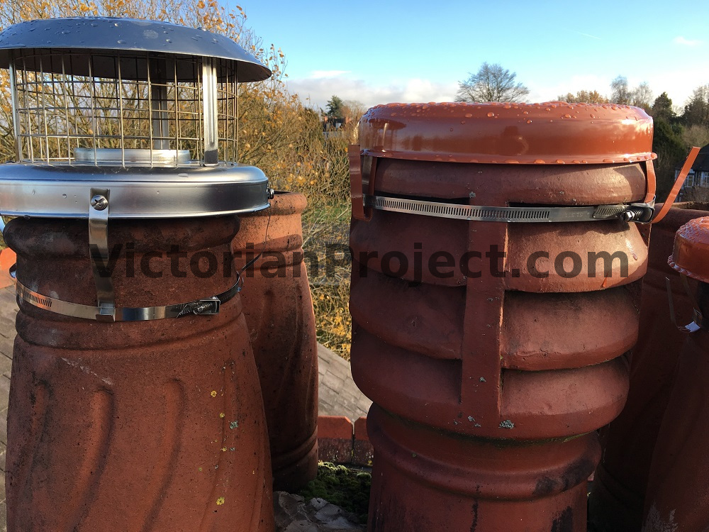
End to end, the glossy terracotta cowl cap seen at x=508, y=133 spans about 26.3 cm.
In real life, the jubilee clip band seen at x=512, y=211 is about 26.3 cm long.
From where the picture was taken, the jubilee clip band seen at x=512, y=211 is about 69.1 cm away.
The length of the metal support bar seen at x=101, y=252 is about 12.1 cm.
